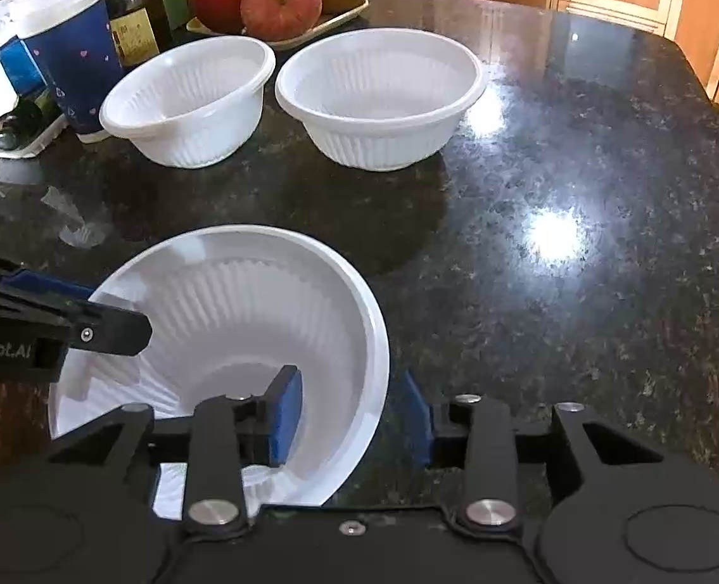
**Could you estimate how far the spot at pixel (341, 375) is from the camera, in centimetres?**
16.2

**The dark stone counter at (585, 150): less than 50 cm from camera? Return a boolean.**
true

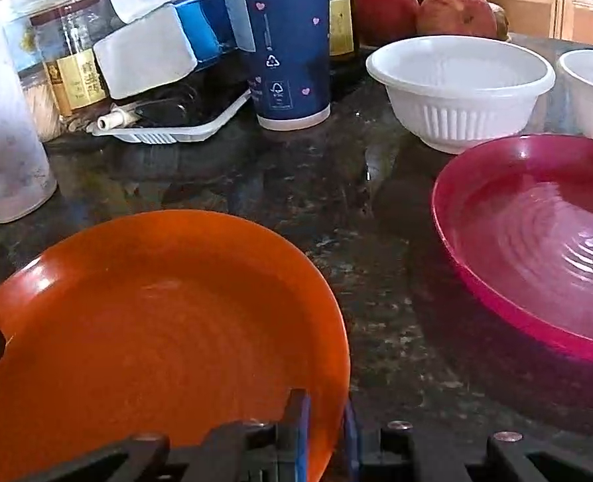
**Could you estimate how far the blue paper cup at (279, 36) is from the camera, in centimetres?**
33.2

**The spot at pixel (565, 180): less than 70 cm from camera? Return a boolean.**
true

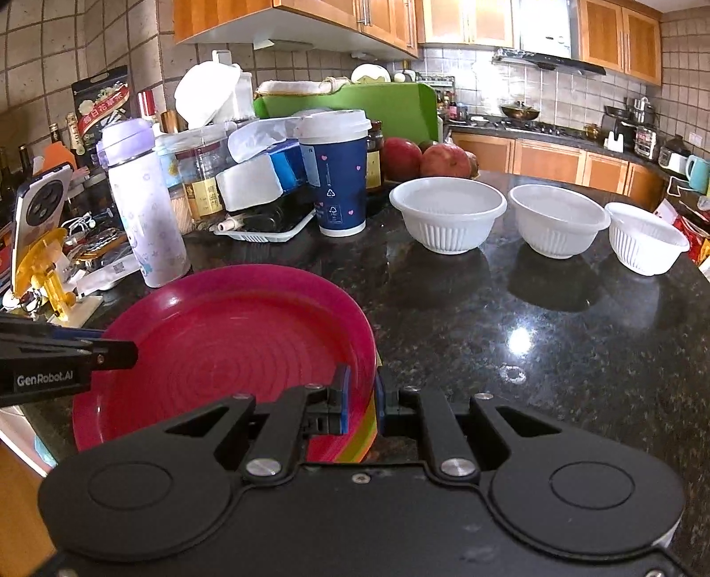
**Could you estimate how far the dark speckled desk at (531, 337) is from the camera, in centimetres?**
24.4

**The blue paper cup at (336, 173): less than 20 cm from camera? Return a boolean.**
false

